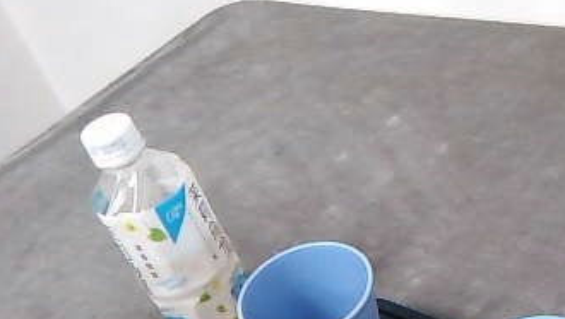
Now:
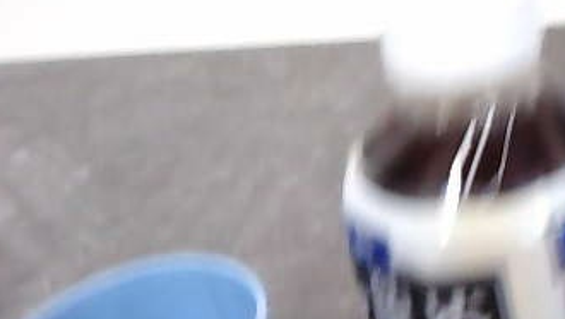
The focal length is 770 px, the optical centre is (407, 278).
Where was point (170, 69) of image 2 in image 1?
[511, 46]
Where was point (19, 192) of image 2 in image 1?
[395, 158]
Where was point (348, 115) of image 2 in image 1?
out of view
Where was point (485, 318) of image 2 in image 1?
out of view
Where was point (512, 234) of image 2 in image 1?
out of view
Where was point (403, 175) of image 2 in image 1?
out of view
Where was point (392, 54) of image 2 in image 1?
out of view
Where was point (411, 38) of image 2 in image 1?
out of view
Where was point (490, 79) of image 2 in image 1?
out of view
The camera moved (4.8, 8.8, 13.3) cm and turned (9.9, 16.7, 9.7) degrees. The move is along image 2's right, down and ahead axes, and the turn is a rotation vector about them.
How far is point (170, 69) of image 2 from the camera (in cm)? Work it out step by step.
Same point in image 1: (511, 46)
Lens distortion: small
With the camera's turn undone = (511, 46) rotated by (-9.9, -16.7, -9.7) degrees = (257, 189)
Disparity in y = 189 - 69 = 120 px
Pixels from centre = 189 - 278 = -89 px
Depth = (focal length * move down - pixels from centre * move ahead) / disparity = (770 * 8.8 - (-89) * 13.3) / 120 = (6776 - (-1183.7)) / 120 = 7959.7 / 120 = 66.3 cm
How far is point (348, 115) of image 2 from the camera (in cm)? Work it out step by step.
Same point in image 1: out of view, so can't triangulate
Depth ~ 53.6 cm
